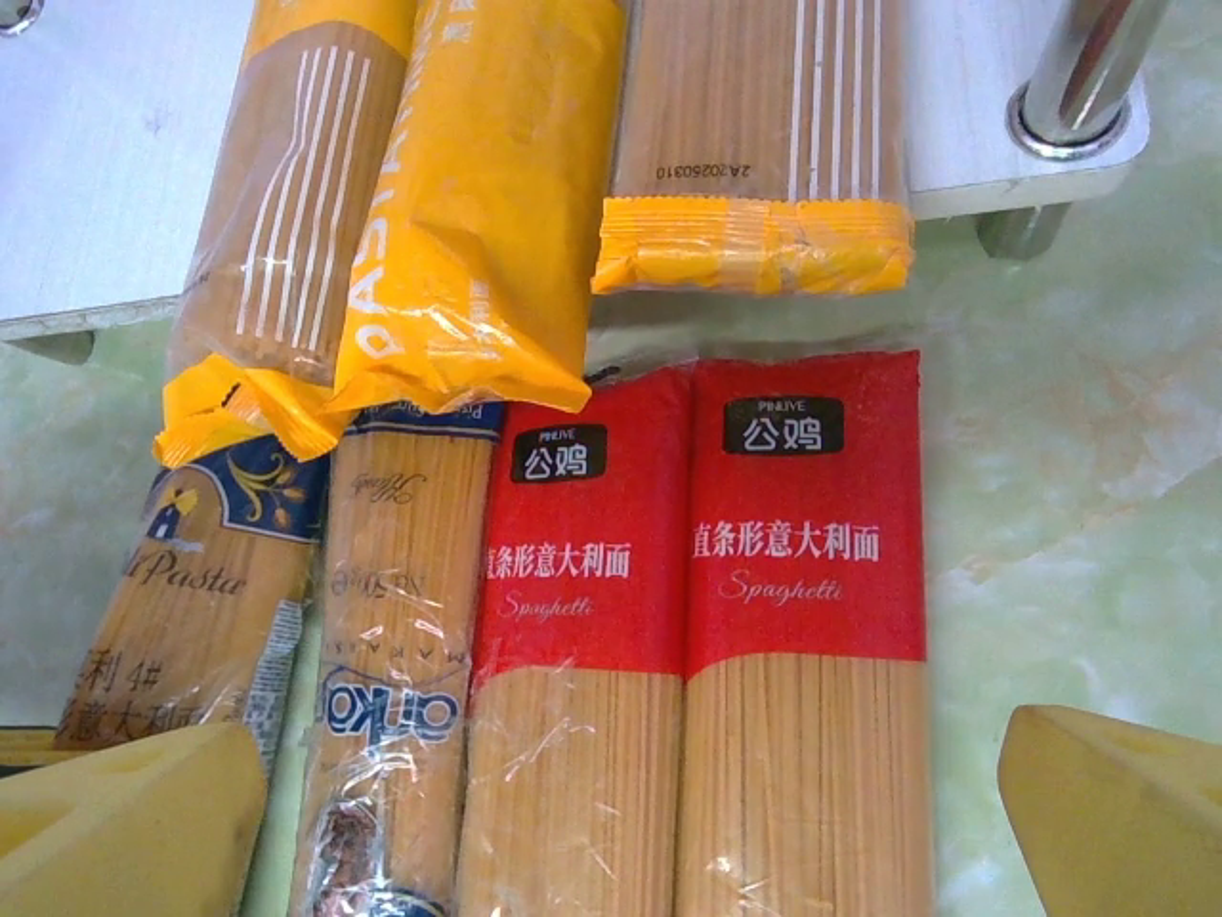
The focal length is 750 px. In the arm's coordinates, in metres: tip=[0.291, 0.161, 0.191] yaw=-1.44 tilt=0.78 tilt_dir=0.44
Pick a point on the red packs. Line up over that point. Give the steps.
Red packs: at (802, 631)
Spot straight below the gripper: (771, 714)
Error right in the image ≈ 0.011 m
Error up in the image ≈ 0.024 m
Image right, in the arm's axes = (cos(yaw), sin(yaw)) = (cos(-1.44), sin(-1.44)) = (0.130, -0.991)
Image up, in the arm's axes = (-sin(yaw), cos(yaw)) = (0.991, 0.130)
Move = error right × image right + error up × image up = 0.011 × (0.130, -0.991) + 0.024 × (0.991, 0.130) = (0.025, -0.008) m
New position = tip + move = (0.291, 0.161) + (0.025, -0.008) = (0.316, 0.153) m
Length of the move = √(0.025² + (-0.008)²) = 0.026 m
Lined up already (within 0.02 m)? 0.026 ≥ 0.02, so no
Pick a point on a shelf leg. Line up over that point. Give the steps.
Shelf leg: at (1079, 65)
Spot straight below the gripper: (771, 714)
Error right in the image ≈ 0.098 m
Error up in the image ≈ 0.155 m
Image right, in the arm's axes = (cos(yaw), sin(yaw)) = (cos(-1.44), sin(-1.44)) = (0.130, -0.991)
Image up, in the arm's axes = (-sin(yaw), cos(yaw)) = (0.991, 0.130)
Move = error right × image right + error up × image up = 0.098 × (0.130, -0.991) + 0.155 × (0.991, 0.130) = (0.166, -0.077) m
New position = tip + move = (0.291, 0.161) + (0.166, -0.077) = (0.457, 0.084) m
Length of the move = √(0.166² + (-0.077)²) = 0.183 m
Lined up already (within 0.02 m)? 0.183 ≥ 0.02, so no
